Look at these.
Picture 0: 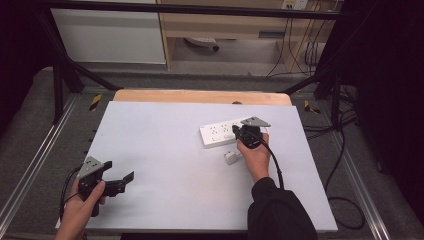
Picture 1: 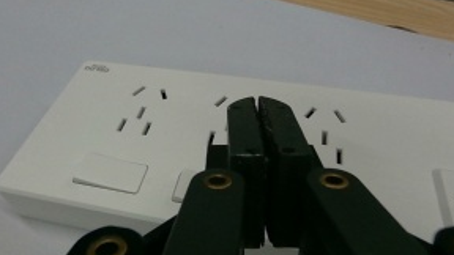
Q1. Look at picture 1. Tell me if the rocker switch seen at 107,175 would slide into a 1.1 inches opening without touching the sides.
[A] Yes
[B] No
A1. A

